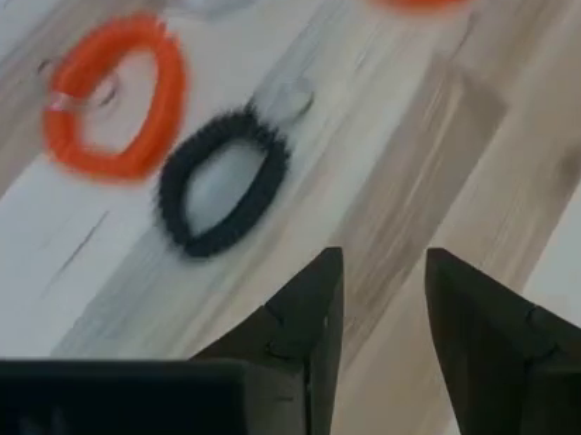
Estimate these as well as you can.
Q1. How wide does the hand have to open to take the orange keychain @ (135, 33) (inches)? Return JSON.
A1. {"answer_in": 1.7}

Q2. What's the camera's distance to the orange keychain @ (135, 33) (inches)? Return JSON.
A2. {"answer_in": 6.4}

